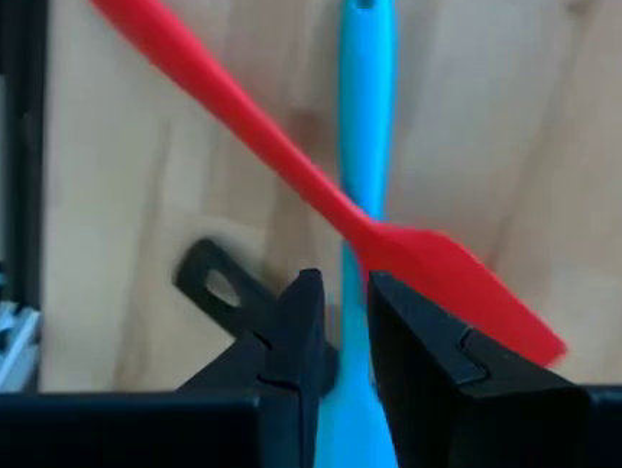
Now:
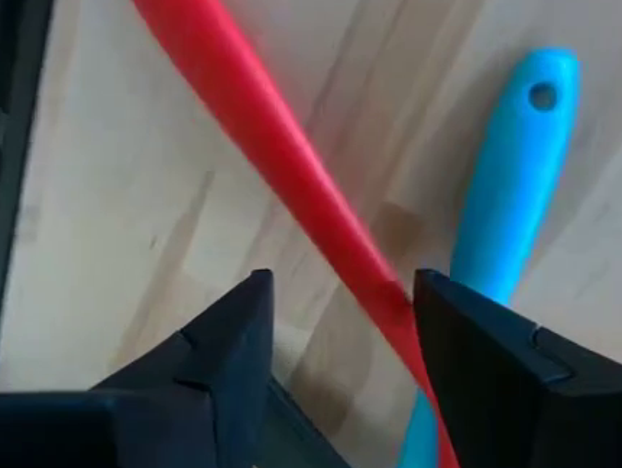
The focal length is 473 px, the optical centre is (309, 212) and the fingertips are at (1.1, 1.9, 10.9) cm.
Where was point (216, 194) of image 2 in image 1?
[178, 133]
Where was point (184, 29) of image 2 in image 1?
[136, 21]
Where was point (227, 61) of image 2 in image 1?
[171, 40]
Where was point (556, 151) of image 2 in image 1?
[387, 39]
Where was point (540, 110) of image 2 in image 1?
[367, 8]
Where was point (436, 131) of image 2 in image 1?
[312, 41]
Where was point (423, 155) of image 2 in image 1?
[306, 65]
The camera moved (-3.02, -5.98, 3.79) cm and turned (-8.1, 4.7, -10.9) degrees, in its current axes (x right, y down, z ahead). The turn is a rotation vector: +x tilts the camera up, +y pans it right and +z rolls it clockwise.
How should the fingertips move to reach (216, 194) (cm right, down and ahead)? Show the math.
Same point in image 1: (178, 133)
Lens distortion: small
With the camera's turn undone = (178, 133) rotated by (8.1, -4.7, 10.9) degrees = (155, 30)
Shift in y = 30 − 194 = -164 px
Pixels from centre = 30 − 212 = -182 px
Depth = (focal length × move down − pixels from centre × move ahead) ÷ shift = (473 × (-5.98) − (-182) × 3.79) ÷ (-164) = (-2828.54 − (-689.78)) ÷ (-164) = -2138.76 ÷ (-164) = 13.0 cm
Right of the camera = (x − centre x) × depth ÷ focal length = (216 − 309) × 13.0 ÷ 473 = -2.6 cm
Down from the camera = (y − centre y) × depth ÷ focal length = (194 − 212) × 13.0 ÷ 473 = -0.5 cm
Offset = (right, down, depth) − fingertips = (-2.6, -0.5, 13.0) − (1.1, 1.9, 10.9) = (-3.7, -2.4, 2.1) cm
Between the fingers? no
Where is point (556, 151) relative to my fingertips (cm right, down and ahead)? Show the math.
Same point in image 1: (387, 39)
Lens distortion: small
With the camera's turn undone = (387, 39) rotated by (8.1, -4.7, 10.9) degrees = (391, -23)
Shift in y = -23 − 151 = -174 px
Pixels from centre = -23 − 212 = -235 px
Depth = (focal length × move down − pixels from centre × move ahead) ÷ shift = (473 × (-5.98) − (-235) × 3.79) ÷ (-174) = (-2828.54 − (-890.65)) ÷ (-174) = -1937.89 ÷ (-174) = 11.1 cm
Right of the camera = (x − centre x) × depth ÷ focal length = (556 − 309) × 11.1 ÷ 473 = 5.8 cm
Down from the camera = (y − centre y) × depth ÷ focal length = (151 − 212) × 11.1 ÷ 473 = -1.4 cm
Offset = (right, down, depth) − fingertips = (5.8, -1.4, 11.1) − (1.1, 1.9, 10.9) = (4.7, -3.3, 0.2) cm
Between the fingers? no
